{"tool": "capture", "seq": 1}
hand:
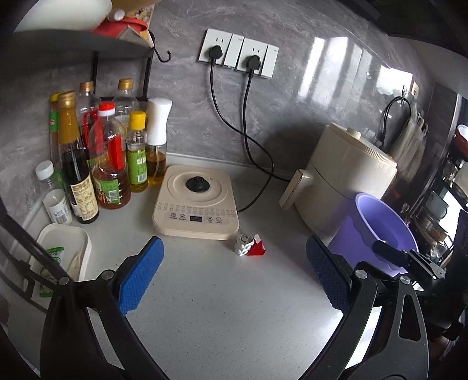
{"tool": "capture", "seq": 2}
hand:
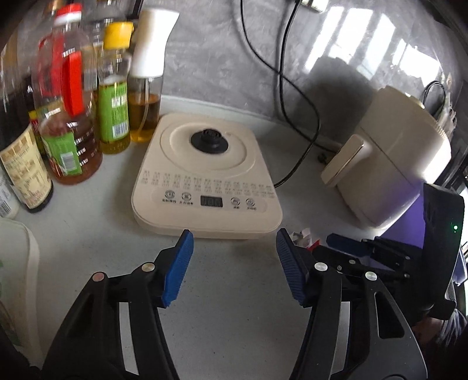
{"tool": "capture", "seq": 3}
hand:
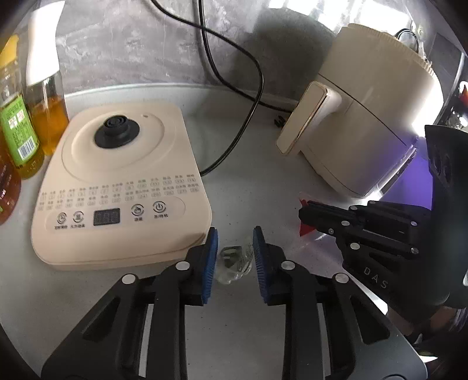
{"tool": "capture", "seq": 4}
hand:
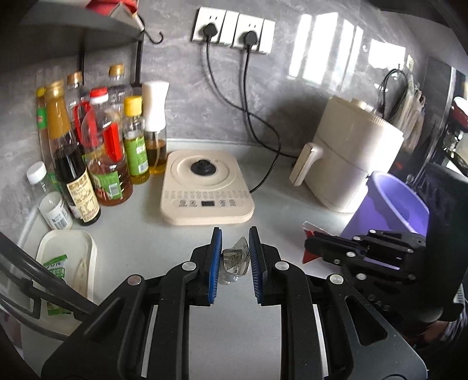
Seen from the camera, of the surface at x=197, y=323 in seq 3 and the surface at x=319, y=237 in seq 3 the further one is the surface at x=319, y=237 in seq 3.
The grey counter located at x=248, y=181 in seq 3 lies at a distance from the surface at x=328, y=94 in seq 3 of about 143 mm.
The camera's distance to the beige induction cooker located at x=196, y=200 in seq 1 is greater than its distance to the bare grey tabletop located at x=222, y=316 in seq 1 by 159 mm.
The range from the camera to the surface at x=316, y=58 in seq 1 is 343 mm.
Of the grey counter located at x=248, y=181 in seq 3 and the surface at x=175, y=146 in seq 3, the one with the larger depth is the grey counter located at x=248, y=181 in seq 3.
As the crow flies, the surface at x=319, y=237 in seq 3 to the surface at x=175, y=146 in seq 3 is 192 mm.
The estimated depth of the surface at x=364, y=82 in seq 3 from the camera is 155 mm.
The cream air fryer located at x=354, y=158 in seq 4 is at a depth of 313 mm.
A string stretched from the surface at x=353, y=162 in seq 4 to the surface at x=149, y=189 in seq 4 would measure 439 mm.
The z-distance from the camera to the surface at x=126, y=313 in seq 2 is 108 mm.
